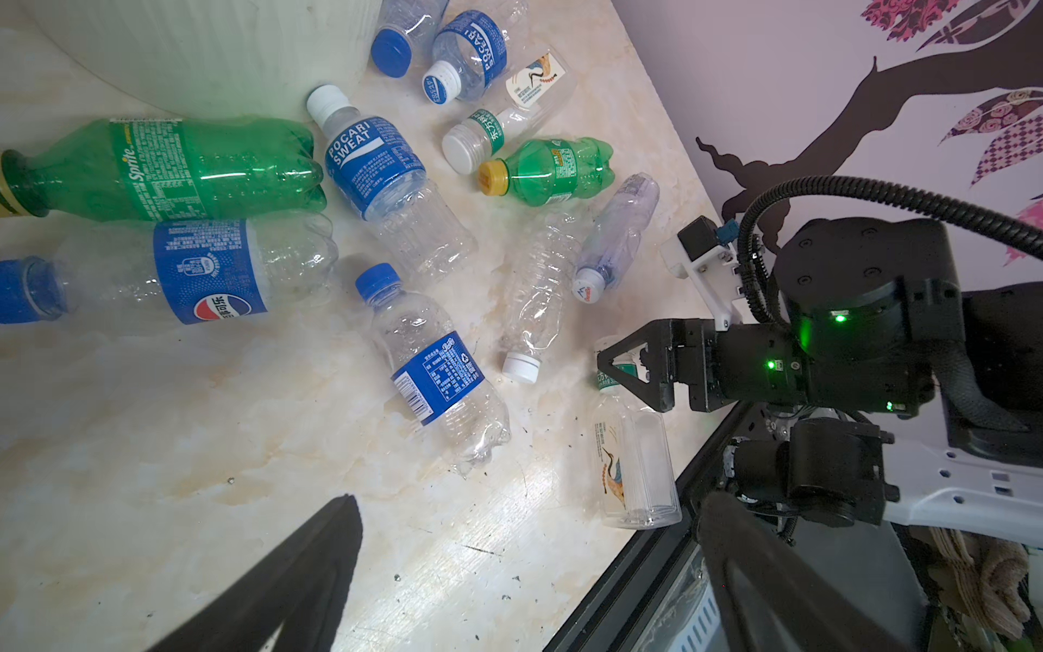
### After a horizontal mirror of the image, is the blue cap at pixel x=393, y=52 found to the right or left of the green Sprite bottle at pixel x=552, y=170?
right

### If the green Sprite bottle at pixel x=552, y=170 were pushed toward the left edge of the photo, would it get horizontally farther from the blue-labelled bottle at pixel x=375, y=168?
no

